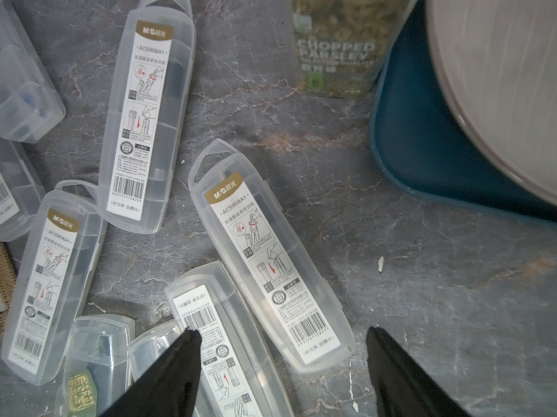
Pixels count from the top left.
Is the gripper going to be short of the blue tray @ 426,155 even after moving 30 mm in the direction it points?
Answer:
yes
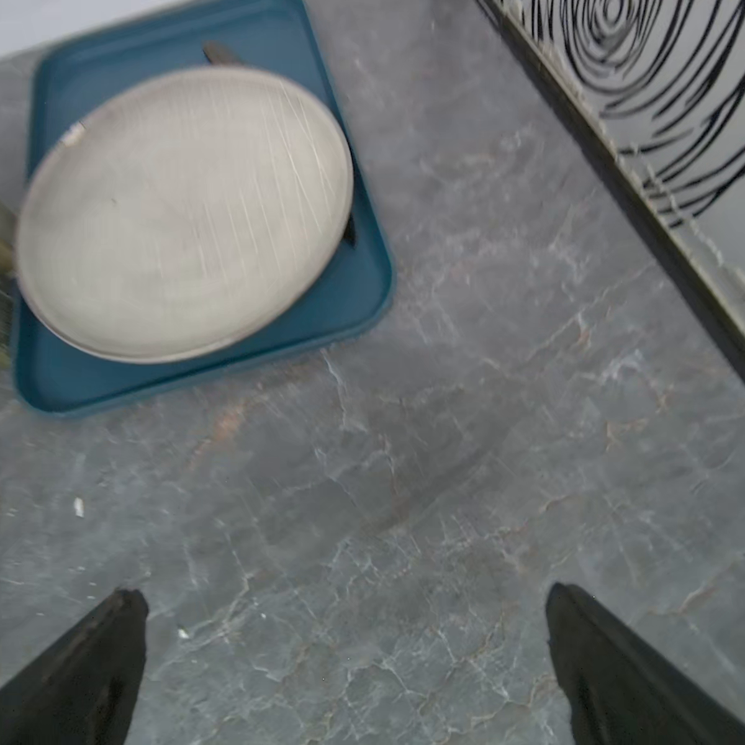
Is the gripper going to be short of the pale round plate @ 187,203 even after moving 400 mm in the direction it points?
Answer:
no
